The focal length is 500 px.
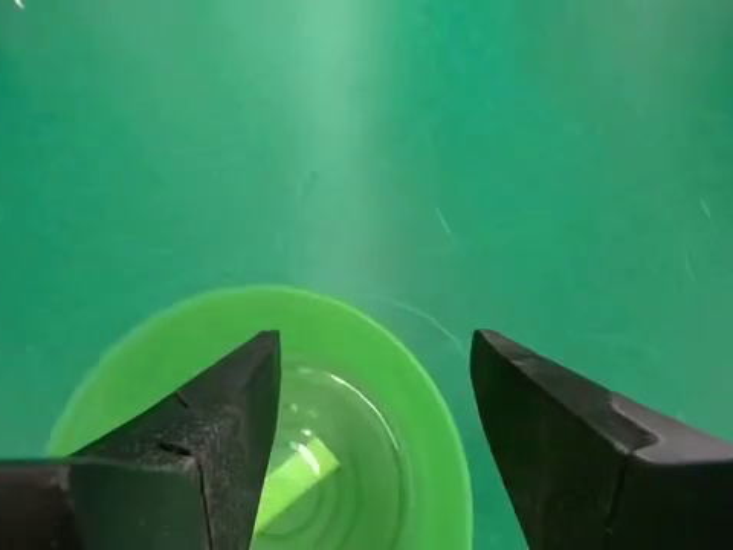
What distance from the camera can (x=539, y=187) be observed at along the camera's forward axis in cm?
22.1

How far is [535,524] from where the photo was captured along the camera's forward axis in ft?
0.275

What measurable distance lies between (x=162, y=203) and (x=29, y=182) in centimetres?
7.9

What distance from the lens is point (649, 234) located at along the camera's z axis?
20.9 cm

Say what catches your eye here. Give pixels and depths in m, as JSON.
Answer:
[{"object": "green bowl", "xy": [359, 443], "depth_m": 0.188}]

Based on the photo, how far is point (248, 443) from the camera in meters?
0.078

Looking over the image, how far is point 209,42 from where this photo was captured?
27.1cm

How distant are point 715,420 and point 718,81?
0.495 ft

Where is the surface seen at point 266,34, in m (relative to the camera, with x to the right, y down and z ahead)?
(-0.055, -0.131, 0.268)

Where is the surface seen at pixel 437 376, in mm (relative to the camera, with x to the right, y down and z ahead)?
(28, 40, 198)

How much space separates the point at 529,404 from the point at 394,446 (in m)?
0.112

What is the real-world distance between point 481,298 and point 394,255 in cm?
4.1

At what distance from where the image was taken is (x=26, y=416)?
0.210 metres

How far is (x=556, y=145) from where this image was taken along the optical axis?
0.744 feet

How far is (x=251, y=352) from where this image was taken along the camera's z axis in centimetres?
9.2

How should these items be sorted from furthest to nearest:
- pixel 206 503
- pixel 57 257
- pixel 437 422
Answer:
pixel 57 257
pixel 437 422
pixel 206 503

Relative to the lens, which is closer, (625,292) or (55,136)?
(625,292)

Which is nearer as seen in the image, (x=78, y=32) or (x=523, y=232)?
(x=523, y=232)
